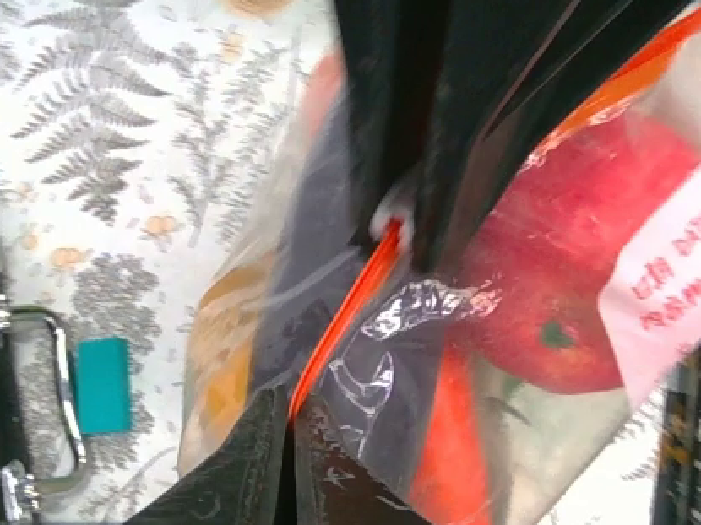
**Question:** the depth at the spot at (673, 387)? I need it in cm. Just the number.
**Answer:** 35.0

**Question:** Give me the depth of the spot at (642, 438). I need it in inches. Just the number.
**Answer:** 13.6

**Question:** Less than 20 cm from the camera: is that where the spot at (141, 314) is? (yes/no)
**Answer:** No.

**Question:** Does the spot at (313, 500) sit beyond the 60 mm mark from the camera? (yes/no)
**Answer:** Yes.

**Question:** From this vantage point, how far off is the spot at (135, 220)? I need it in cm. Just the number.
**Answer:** 40.6

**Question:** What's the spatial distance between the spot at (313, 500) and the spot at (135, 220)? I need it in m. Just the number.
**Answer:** 0.344

